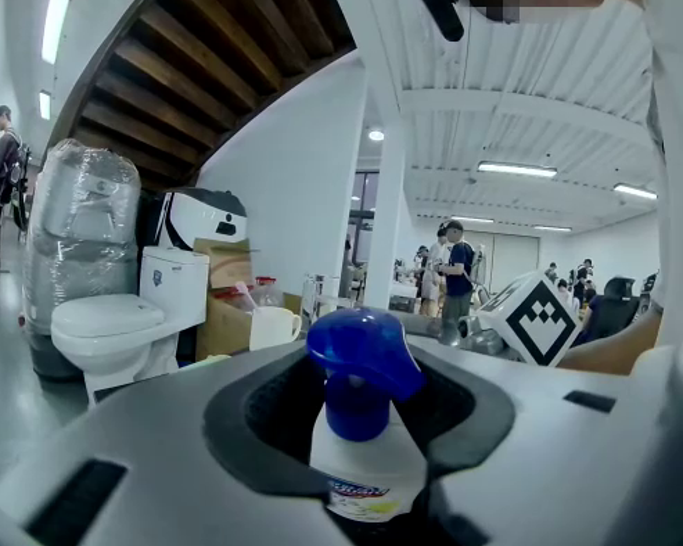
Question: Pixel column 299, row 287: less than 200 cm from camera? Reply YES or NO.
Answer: YES

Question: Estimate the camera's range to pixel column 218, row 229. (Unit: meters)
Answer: 1.193 m

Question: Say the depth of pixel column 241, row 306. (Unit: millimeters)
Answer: 1092 mm

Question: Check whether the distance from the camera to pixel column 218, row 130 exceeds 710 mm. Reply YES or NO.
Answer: YES

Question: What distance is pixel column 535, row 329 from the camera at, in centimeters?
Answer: 11.5 cm

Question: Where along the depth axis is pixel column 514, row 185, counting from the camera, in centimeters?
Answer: 294.9 cm

